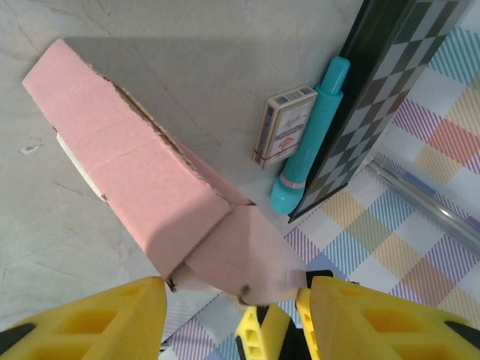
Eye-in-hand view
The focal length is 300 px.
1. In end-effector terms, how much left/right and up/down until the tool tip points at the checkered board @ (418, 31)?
right 0.198 m, up 0.079 m
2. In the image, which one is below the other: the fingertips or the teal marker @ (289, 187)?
the fingertips
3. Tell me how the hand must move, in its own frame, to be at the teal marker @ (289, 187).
right 0.075 m, down 0.117 m, forward 0.299 m
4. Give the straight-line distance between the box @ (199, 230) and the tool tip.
0.024 m
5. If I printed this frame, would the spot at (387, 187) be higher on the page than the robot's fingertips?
yes
